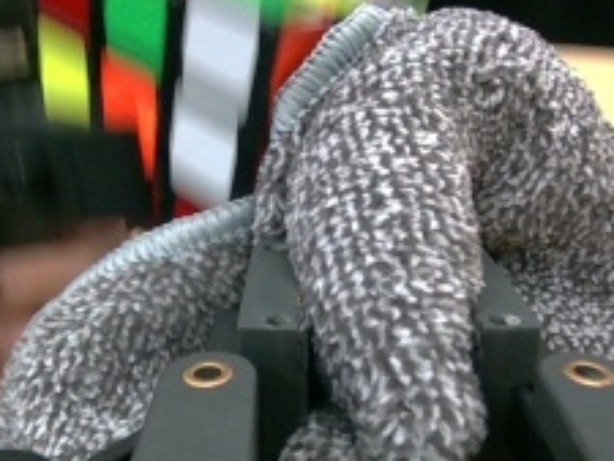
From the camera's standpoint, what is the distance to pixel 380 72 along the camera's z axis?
0.088 m

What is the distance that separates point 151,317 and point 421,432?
0.145ft

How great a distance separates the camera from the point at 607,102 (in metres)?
0.465

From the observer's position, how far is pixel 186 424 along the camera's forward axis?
2.39 inches

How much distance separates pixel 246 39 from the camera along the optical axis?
0.090 m

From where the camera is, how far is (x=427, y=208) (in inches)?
3.04

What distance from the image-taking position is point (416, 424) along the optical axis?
0.210 ft

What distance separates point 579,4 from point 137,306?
1.422 meters

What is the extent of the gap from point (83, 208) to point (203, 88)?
0.112 ft

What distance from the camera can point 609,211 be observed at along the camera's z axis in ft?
0.306

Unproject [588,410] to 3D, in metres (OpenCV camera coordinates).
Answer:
(0.030, 0.019, 0.063)

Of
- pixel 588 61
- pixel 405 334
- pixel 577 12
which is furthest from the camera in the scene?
pixel 577 12

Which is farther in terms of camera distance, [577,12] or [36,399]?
[577,12]

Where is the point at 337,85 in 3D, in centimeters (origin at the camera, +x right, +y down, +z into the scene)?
(0.5, -2.2, 9.0)

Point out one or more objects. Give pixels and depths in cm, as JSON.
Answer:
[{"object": "cube", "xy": [151, 42], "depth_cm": 9.6}, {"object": "grey cloth", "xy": [407, 192], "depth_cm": 7.8}]

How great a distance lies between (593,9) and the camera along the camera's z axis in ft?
4.132

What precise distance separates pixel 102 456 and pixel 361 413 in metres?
0.031

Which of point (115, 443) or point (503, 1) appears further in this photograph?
point (503, 1)
